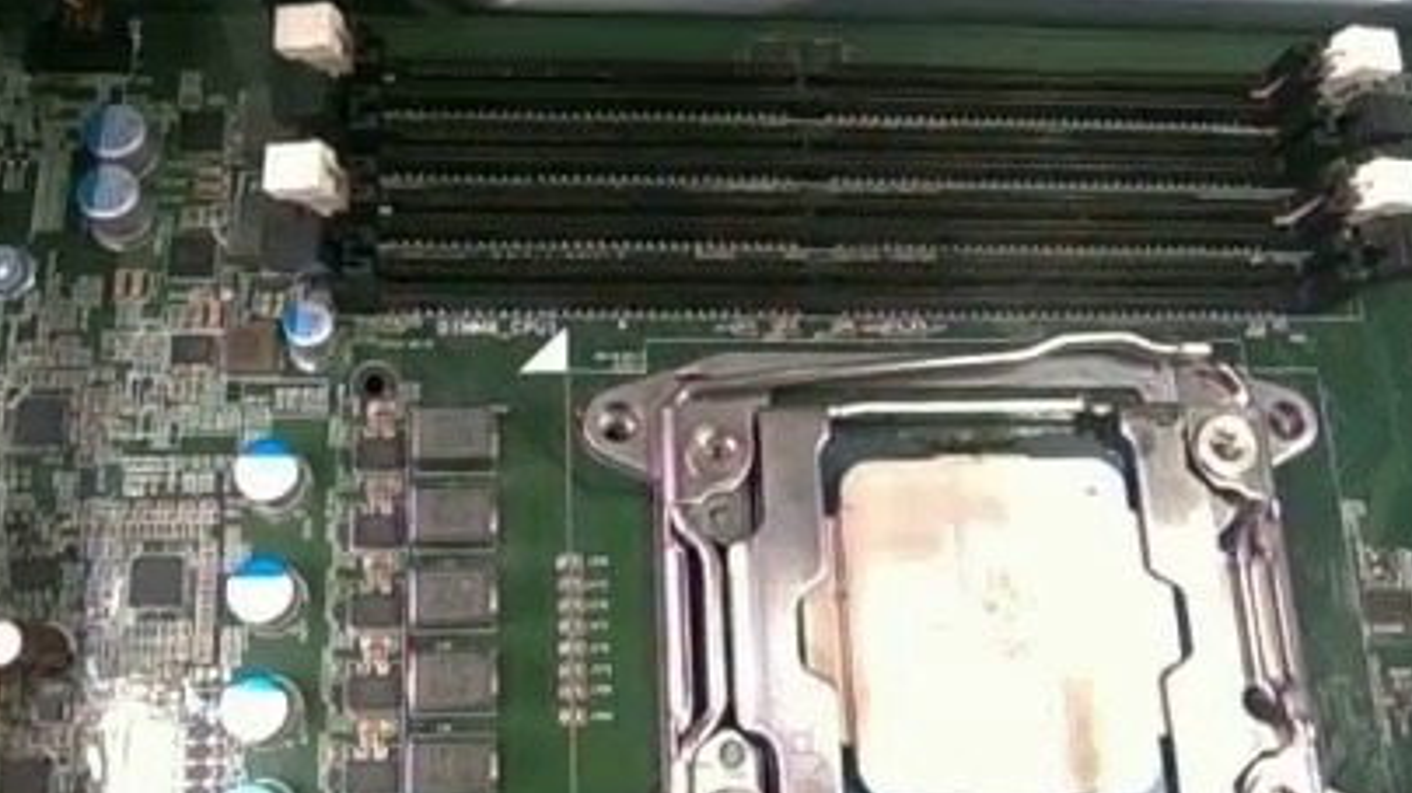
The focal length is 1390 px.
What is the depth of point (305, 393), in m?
0.187
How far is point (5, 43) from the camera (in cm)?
20.0
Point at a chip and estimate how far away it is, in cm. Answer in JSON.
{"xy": [449, 766], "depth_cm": 16.8}
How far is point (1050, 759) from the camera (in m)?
0.173
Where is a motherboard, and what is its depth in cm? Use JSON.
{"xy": [354, 459], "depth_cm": 18.5}
